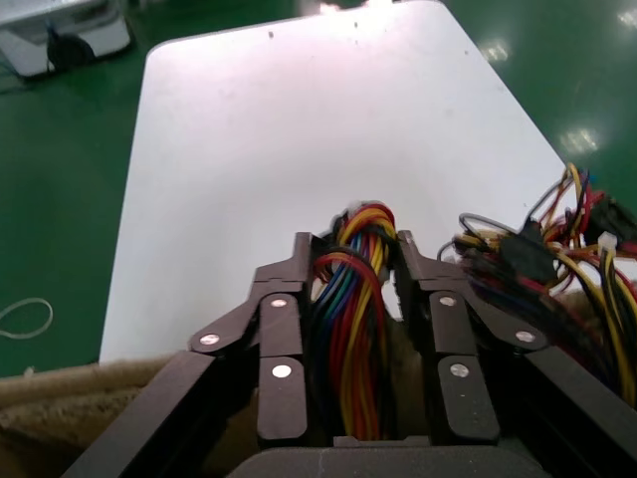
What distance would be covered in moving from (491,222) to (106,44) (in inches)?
92.35

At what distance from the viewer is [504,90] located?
0.656m

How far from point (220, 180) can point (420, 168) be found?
0.890ft

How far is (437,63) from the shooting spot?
0.712m

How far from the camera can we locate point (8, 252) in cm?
151.5

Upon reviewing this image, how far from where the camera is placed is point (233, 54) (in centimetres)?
79.0

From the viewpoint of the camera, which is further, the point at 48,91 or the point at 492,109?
the point at 48,91

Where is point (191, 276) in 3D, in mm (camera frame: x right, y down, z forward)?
(-147, 44, 506)

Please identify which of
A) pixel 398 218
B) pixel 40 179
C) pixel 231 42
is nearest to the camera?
pixel 398 218

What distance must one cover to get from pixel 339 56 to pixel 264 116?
19.3cm

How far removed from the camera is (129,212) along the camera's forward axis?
574mm

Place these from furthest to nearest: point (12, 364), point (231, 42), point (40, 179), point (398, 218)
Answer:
point (40, 179) > point (12, 364) > point (231, 42) > point (398, 218)

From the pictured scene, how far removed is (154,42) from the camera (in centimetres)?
229.7

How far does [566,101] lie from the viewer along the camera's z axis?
1.652 meters

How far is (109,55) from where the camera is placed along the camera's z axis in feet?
7.402

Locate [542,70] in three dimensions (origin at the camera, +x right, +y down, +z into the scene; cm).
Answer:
(92.8, -69.7, 177.5)

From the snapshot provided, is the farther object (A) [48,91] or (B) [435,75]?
(A) [48,91]

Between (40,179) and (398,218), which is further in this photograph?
(40,179)

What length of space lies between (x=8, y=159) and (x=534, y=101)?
2.153 metres

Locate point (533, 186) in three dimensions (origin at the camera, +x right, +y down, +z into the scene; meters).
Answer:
(0.267, -0.065, 0.533)

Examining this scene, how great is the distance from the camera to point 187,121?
0.683 metres

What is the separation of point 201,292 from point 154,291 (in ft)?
0.182

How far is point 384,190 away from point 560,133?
131.1cm
